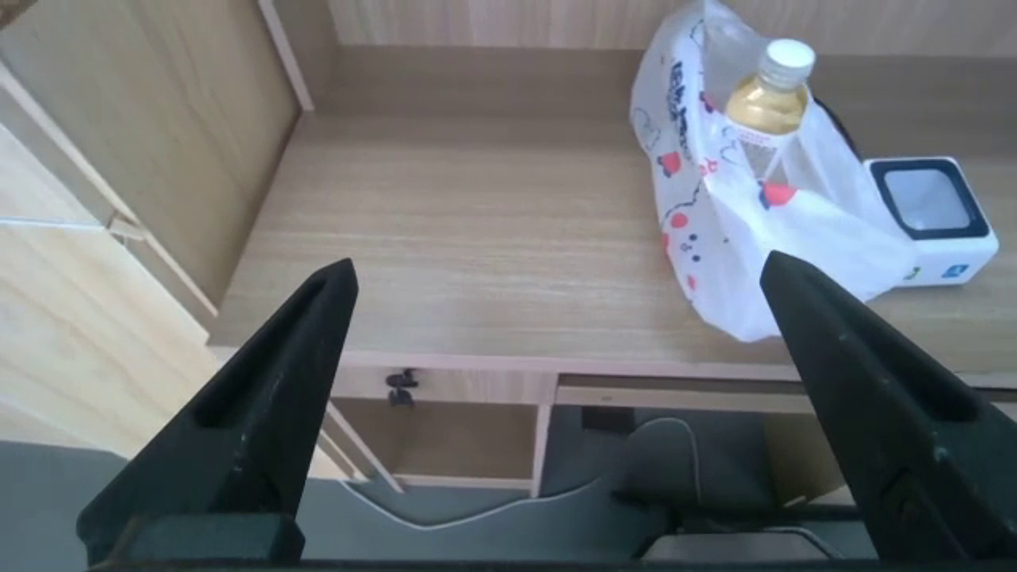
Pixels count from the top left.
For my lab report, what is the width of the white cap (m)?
0.036 m.

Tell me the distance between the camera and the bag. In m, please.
0.378 m.

